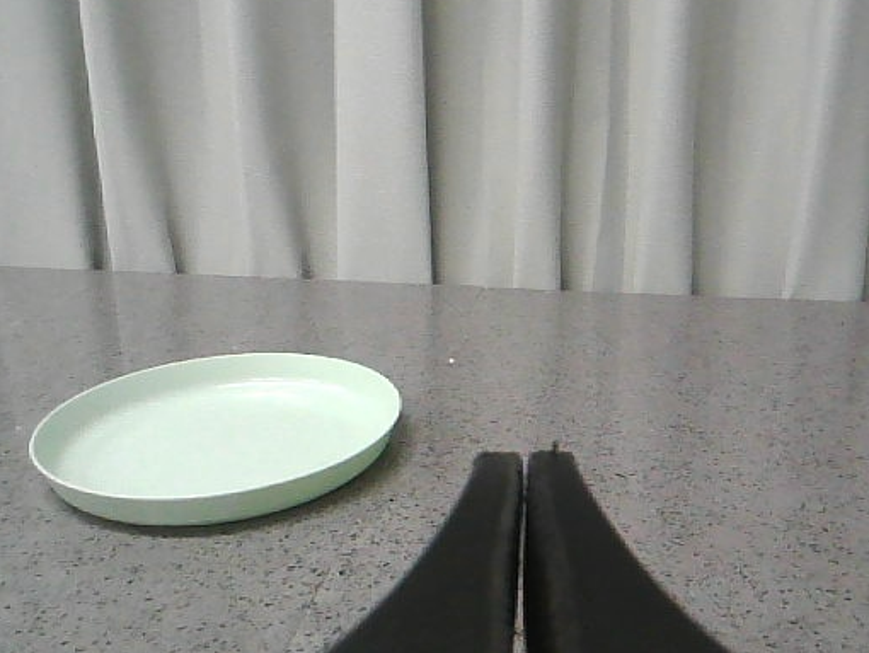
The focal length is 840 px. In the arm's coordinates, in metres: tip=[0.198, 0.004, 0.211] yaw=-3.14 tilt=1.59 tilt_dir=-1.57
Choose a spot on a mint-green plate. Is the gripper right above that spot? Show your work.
Mint-green plate: pixel (224, 439)
Spot straight below the gripper: below the image
Offset right in the image ≈ -0.149 m
Offset up in the image ≈ 0.284 m
Image right, in the arm's axes = (cos(yaw), sin(yaw)) = (cos(-3.14), sin(-3.14)) = (-1.000, -0.002)
Image up, in the arm's axes = (-sin(yaw), cos(yaw)) = (0.002, -1.000)
Move = offset right · image right + offset up · image up = -0.149 · (-1.000, -0.002) + 0.284 · (0.002, -1.000) = (0.150, -0.284) m
New position = tip + move = (0.198, 0.004) + (0.150, -0.284) = (0.348, -0.280) m
Length of the move = √(0.150² + (-0.284)²) = 0.321 m
Lined up (within 0.02 m)? 0.321 ≥ 0.02, so no
